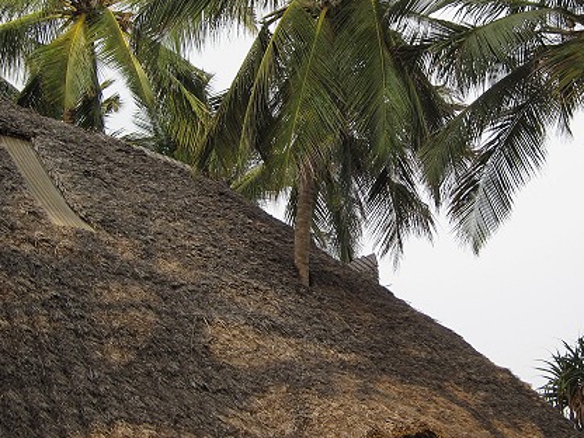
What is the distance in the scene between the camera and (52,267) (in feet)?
34.6

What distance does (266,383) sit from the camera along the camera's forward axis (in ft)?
35.1

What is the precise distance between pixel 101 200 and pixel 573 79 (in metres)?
6.58

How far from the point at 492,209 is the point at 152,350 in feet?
20.8

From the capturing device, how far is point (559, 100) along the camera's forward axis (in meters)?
13.0

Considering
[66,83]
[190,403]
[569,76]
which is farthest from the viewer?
[66,83]

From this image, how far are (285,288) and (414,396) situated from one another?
9.12 feet

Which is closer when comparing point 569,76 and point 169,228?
point 569,76

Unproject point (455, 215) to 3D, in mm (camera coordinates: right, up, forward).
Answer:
(2514, 55, 14514)

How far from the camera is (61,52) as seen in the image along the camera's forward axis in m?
16.8

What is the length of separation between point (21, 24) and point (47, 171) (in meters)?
4.73

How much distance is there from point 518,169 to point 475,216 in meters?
0.99

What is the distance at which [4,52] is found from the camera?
1758 cm

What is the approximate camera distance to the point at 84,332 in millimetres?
9730

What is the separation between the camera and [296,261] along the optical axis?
1477 cm

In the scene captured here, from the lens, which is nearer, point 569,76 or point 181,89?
point 569,76

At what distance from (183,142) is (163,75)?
4.22 ft

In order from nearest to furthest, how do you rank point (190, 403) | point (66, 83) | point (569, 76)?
point (190, 403), point (569, 76), point (66, 83)

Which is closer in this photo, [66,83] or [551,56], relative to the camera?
[551,56]

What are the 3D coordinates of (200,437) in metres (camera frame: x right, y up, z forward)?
(-0.88, -2.11, 9.22)

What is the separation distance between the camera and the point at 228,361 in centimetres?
1076

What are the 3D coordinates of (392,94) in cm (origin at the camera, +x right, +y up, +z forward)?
(133, 165, 1262)

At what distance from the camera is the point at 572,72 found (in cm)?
1134
